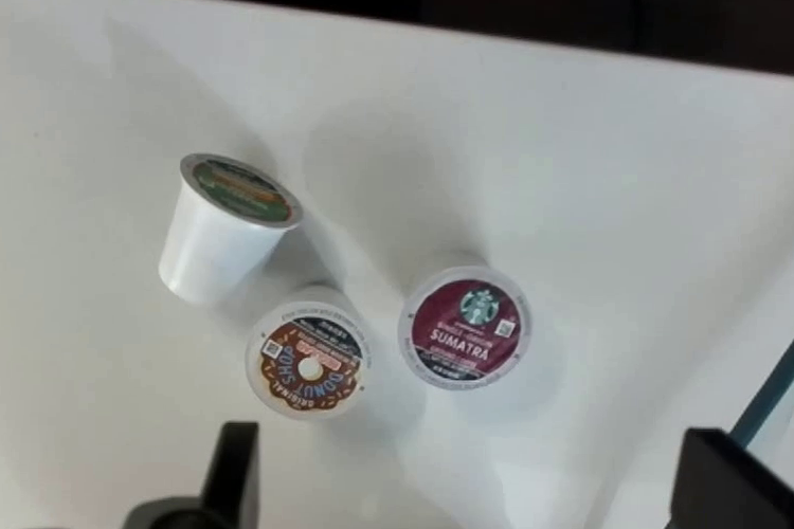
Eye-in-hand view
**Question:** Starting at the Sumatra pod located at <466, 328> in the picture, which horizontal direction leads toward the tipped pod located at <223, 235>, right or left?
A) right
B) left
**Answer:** B

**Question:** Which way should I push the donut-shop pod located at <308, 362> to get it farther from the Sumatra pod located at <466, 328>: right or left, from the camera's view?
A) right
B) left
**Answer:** B

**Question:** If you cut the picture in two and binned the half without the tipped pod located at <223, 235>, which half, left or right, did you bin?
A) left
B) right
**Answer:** B

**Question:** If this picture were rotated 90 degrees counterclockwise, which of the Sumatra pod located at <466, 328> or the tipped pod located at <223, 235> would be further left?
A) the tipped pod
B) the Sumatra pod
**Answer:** A

